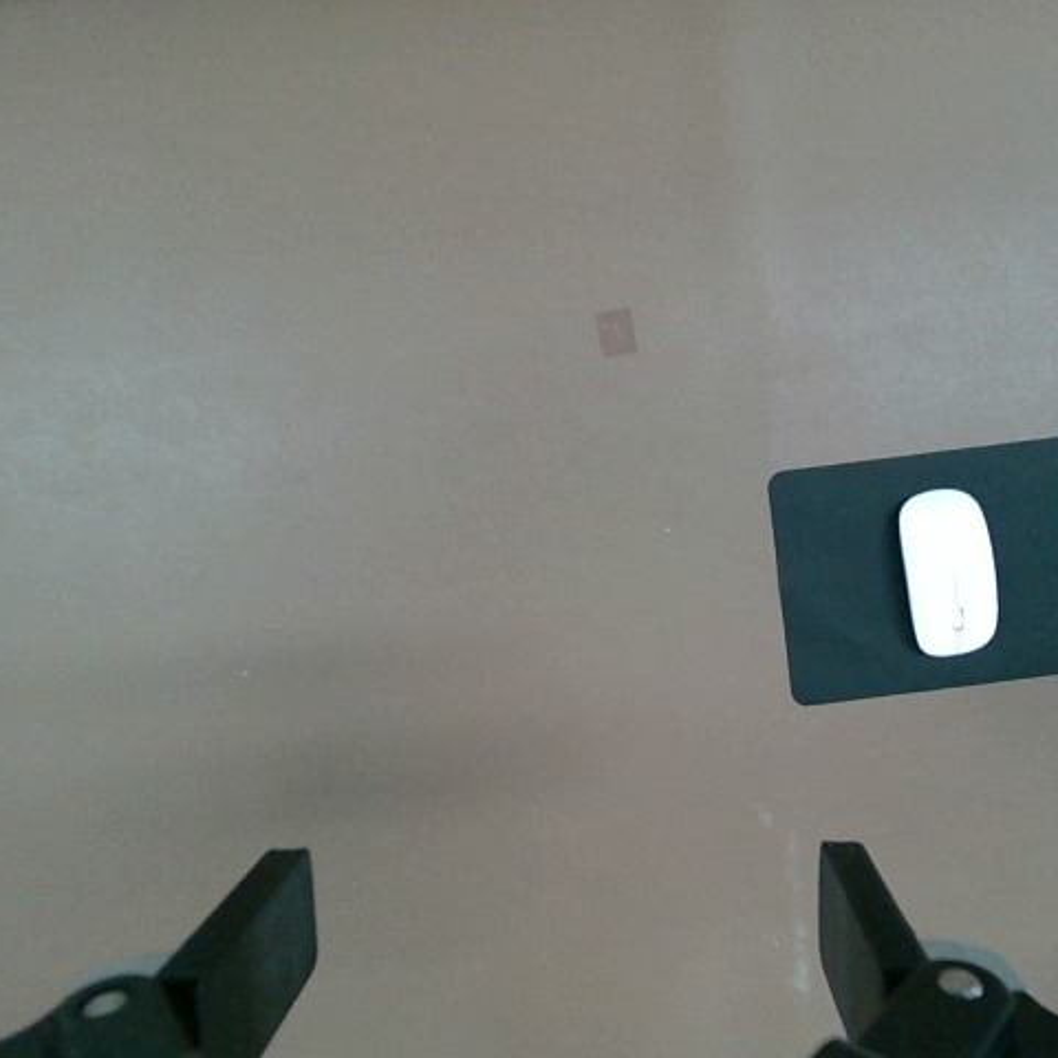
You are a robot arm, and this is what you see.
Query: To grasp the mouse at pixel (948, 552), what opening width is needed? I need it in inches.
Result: 2.3 inches
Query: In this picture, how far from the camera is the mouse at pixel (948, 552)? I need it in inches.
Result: 22.2 inches
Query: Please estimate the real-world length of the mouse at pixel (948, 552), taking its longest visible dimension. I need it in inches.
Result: 4.4 inches
